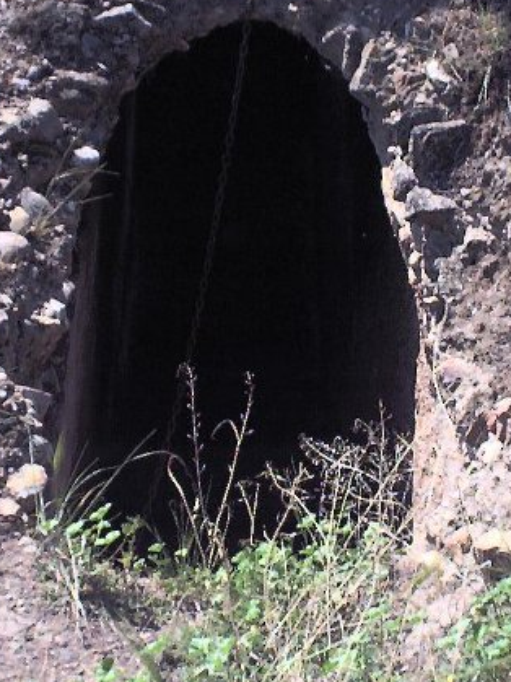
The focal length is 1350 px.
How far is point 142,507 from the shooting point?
265 inches

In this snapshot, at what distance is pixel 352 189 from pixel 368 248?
42 cm

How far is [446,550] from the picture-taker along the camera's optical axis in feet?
13.9

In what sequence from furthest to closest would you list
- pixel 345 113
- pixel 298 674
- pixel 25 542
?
pixel 345 113
pixel 25 542
pixel 298 674

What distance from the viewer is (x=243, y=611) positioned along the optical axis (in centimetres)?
359

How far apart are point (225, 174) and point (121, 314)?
113 cm

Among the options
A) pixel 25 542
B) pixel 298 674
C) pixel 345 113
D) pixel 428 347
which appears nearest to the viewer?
pixel 298 674

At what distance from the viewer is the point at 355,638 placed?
3.11 metres

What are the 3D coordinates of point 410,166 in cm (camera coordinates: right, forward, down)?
(60, 522, -67)

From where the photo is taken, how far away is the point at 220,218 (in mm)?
8399

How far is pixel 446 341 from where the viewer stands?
4861 millimetres

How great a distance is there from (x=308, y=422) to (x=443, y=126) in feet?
10.1

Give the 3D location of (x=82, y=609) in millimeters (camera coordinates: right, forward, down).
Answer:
(-494, 3878, 766)

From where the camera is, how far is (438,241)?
16.7ft

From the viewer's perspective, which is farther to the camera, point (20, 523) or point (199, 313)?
point (199, 313)

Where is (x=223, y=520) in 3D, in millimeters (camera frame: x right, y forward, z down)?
(-163, 6976, 919)

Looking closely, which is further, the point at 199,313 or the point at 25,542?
the point at 199,313

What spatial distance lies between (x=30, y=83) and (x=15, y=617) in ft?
7.83

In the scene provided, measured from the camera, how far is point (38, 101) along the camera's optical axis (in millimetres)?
5343

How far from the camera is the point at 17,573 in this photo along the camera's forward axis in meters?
4.01

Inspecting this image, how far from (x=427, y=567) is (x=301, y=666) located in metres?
1.02

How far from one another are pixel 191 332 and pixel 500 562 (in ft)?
15.7

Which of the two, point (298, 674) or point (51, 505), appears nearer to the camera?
point (298, 674)
